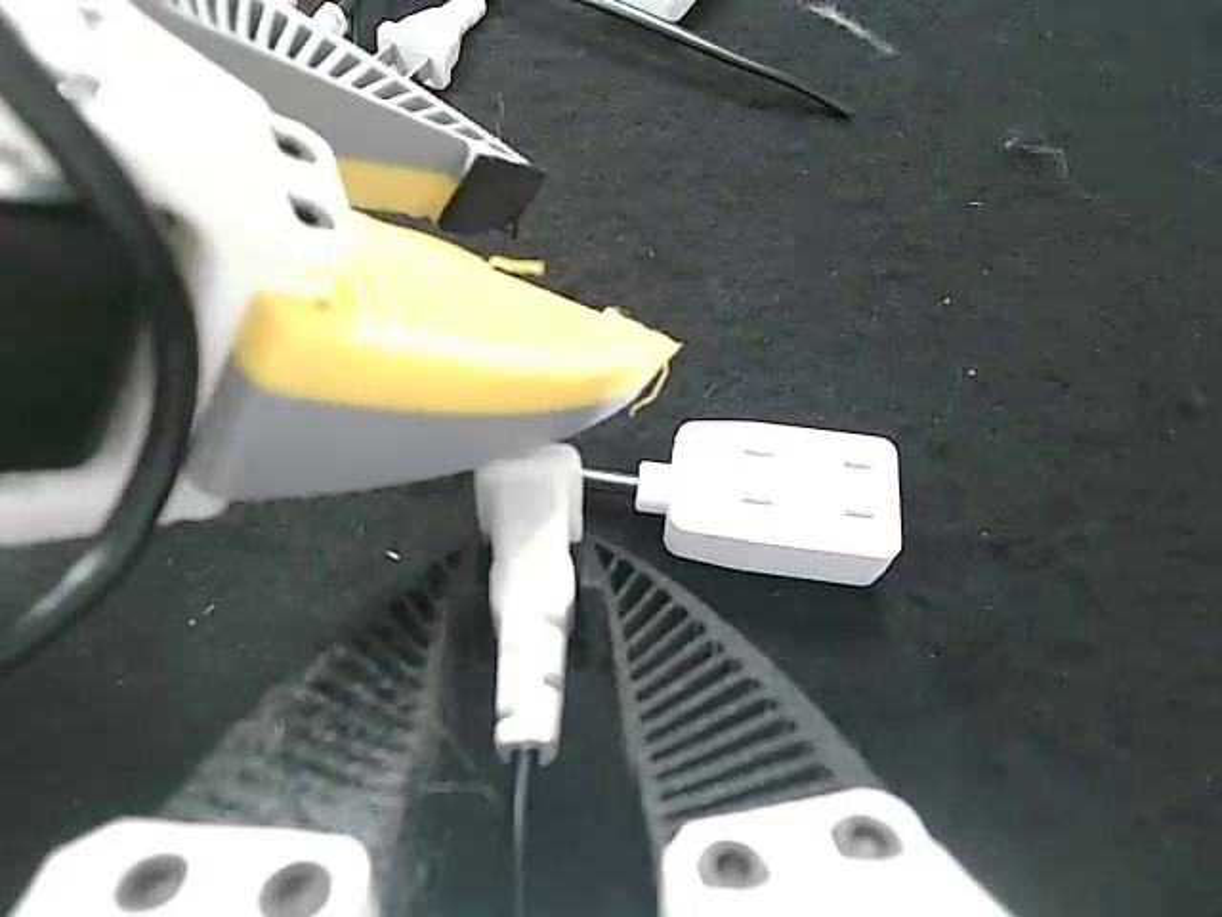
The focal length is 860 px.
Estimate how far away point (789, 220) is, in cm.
25.3
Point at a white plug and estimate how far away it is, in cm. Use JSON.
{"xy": [529, 583], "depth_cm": 11.6}
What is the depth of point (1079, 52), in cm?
29.7
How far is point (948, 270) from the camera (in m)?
0.246
